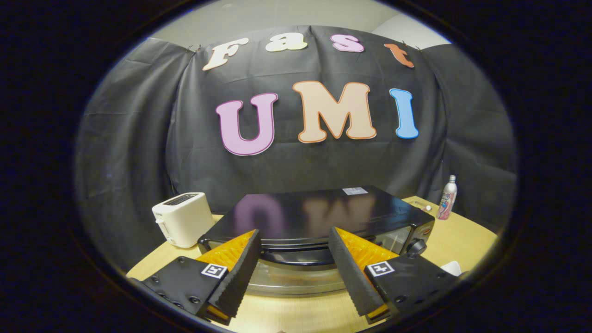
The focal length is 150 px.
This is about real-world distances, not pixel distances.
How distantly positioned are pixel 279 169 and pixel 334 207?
42.9cm

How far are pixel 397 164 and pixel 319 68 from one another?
664 mm

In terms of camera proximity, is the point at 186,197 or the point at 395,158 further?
the point at 395,158

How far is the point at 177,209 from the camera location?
1.097ft

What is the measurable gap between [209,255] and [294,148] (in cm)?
57.7

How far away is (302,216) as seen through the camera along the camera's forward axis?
0.227 m

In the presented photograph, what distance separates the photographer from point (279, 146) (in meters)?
0.625

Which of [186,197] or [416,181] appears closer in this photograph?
[186,197]

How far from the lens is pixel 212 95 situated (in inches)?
22.89

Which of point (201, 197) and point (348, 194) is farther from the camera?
point (201, 197)

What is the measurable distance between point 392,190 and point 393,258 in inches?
28.54

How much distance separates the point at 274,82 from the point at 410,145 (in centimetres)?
75.6

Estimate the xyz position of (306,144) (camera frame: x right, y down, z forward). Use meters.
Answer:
(0.027, -0.134, 0.622)

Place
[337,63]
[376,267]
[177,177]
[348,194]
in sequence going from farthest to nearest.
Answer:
[177,177] > [337,63] > [348,194] > [376,267]

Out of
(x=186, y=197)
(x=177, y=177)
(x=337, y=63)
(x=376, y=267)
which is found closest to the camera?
(x=376, y=267)

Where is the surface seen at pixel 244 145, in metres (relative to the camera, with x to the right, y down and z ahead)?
(-0.243, -0.134, 0.626)

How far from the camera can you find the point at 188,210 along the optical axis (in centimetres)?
37.8

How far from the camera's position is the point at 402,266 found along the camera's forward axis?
5.6 centimetres

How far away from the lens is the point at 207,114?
23.56 inches

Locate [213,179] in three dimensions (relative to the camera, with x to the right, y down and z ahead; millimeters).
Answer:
(-418, 40, 655)

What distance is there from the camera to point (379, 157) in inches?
24.93

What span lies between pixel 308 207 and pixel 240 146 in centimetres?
50.5

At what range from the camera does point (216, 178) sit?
655mm
